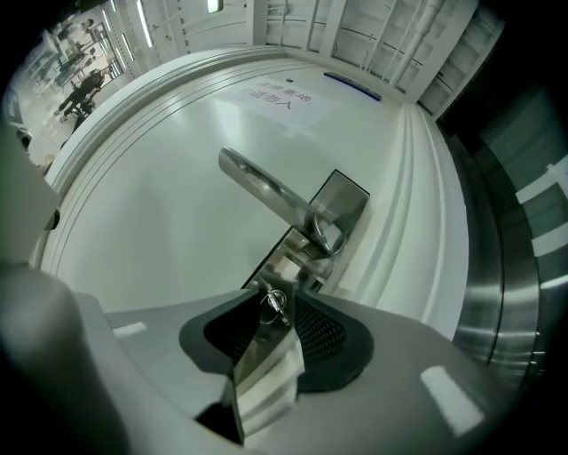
Q1. Please tell me the depth of the small metal key @ x=272, y=306 as seen from the camera.
A1. 12.6cm.

